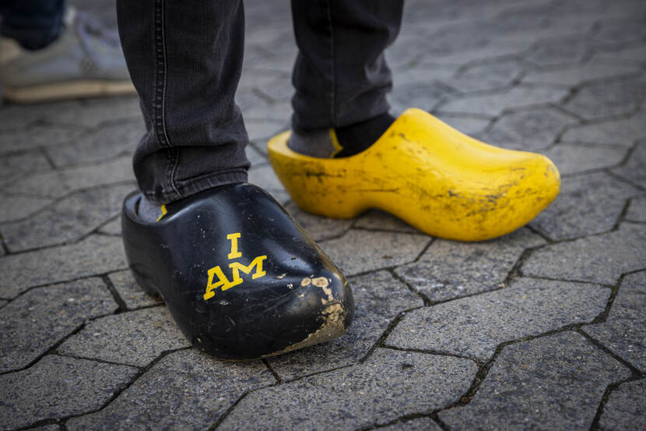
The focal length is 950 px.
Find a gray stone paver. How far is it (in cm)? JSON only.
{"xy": [499, 317], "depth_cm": 83.6}
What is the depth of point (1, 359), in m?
0.825
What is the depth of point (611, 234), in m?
0.968
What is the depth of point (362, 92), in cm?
96.8
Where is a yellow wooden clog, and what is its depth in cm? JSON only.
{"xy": [423, 181], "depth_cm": 95.1}
